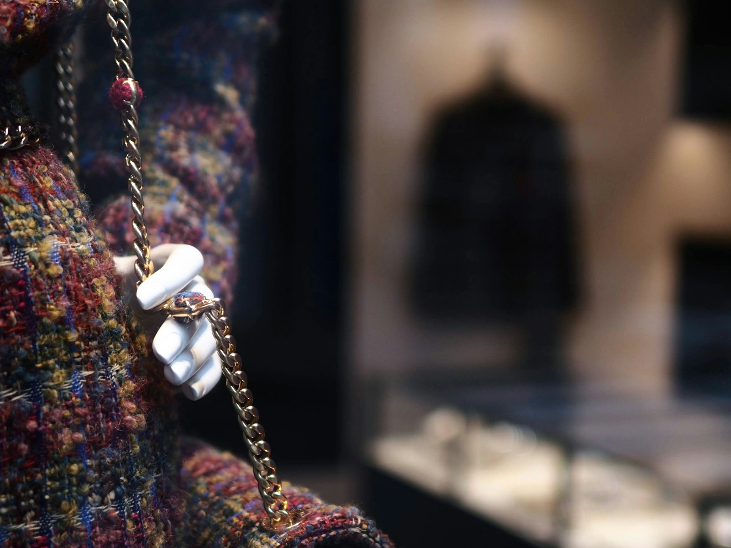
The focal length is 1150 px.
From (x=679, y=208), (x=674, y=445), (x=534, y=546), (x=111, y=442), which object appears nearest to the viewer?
(x=111, y=442)

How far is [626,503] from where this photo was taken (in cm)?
155

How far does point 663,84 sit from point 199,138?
1.83m

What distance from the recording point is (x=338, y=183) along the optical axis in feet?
7.12

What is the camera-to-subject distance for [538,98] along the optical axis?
244 centimetres

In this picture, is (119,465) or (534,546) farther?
(534,546)

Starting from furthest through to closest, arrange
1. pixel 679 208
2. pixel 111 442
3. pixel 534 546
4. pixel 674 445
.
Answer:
pixel 679 208
pixel 674 445
pixel 534 546
pixel 111 442

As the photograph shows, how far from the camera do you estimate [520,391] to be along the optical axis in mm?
2274

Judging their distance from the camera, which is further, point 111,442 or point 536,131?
point 536,131

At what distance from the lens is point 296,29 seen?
65.9 inches

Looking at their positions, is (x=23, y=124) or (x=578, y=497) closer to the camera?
(x=23, y=124)

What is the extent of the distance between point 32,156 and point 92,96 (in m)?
0.10

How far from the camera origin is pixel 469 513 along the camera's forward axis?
1226 millimetres

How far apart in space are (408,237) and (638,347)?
0.60m

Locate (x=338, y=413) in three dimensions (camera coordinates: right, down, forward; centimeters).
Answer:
(-4, 20, 163)

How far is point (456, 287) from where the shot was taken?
8.24ft

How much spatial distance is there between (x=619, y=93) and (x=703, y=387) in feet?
2.08

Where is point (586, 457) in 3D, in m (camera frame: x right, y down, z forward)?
(0.32, 0.26, 1.64)

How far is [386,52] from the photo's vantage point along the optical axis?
2.37 meters

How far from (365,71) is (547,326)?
71 cm

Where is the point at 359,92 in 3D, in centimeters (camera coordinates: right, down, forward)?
(-1, -37, 237)

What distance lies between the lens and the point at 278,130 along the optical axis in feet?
5.13

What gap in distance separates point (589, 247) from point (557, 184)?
0.17 metres
